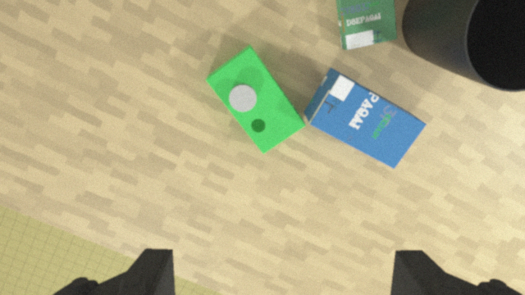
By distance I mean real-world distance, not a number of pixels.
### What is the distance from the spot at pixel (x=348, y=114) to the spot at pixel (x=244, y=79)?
9.4 centimeters

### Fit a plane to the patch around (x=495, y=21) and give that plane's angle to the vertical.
3°

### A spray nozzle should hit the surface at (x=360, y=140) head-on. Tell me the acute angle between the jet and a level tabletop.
90°

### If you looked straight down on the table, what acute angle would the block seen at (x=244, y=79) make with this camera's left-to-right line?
55°

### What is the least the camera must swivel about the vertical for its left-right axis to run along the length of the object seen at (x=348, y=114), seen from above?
29°

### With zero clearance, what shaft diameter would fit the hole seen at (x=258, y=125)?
1.4 centimeters

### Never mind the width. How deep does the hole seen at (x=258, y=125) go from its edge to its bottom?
1.0 centimeters

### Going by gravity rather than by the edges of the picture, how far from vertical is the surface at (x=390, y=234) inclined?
90°

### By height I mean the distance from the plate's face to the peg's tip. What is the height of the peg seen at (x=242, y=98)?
0.8 centimeters

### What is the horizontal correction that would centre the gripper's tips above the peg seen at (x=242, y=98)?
2.3 centimeters

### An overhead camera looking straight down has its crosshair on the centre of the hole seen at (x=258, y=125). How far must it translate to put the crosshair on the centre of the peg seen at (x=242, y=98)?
3.0 centimeters

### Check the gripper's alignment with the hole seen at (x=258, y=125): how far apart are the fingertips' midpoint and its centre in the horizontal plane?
1.3 centimeters

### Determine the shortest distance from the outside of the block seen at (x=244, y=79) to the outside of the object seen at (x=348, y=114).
0.4 centimeters

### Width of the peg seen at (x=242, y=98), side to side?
2.4 centimeters

